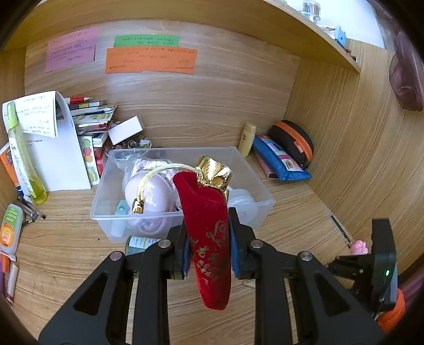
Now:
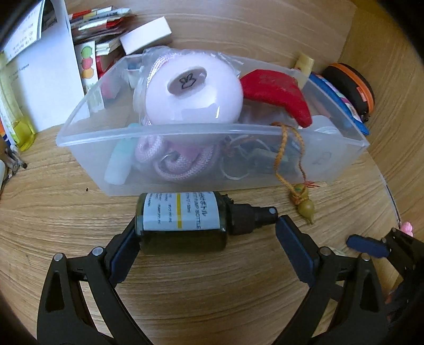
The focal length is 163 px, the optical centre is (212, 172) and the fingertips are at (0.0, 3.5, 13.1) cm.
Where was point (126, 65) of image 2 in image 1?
[114, 155]
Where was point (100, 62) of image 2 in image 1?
[96, 151]
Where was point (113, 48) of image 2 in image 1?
[104, 140]
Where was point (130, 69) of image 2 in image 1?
[117, 159]
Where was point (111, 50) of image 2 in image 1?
[103, 143]
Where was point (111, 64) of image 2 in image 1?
[103, 150]
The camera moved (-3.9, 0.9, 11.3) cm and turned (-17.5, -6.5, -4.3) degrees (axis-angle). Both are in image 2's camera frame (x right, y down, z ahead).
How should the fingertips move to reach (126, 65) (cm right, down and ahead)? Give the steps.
Same point in image 1: (114, 155)
Lens distortion: too large to triangulate
Depth by eye ≈ 15.4 cm
Right of the camera ≈ -10.9 cm
Down from the camera ≈ -13.6 cm
From the fingertips = (right, down, depth) - fingertips = (-10.9, -13.6, 15.4) - (0.0, 3.5, 13.1) = (-10.9, -17.1, 2.3) cm
If I closed now, would that point be between the fingertips? no
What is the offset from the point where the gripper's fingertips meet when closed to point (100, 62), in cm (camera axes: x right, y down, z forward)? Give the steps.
Same point in image 1: (96, 151)
Lens distortion: too large to triangulate
Depth by eye ≈ 13.8 cm
Right of the camera ≈ -14.6 cm
Down from the camera ≈ -14.2 cm
From the fingertips = (right, down, depth) - fingertips = (-14.6, -14.2, 13.8) - (0.0, 3.5, 13.1) = (-14.6, -17.7, 0.7) cm
If I closed now, would that point be between the fingertips? no
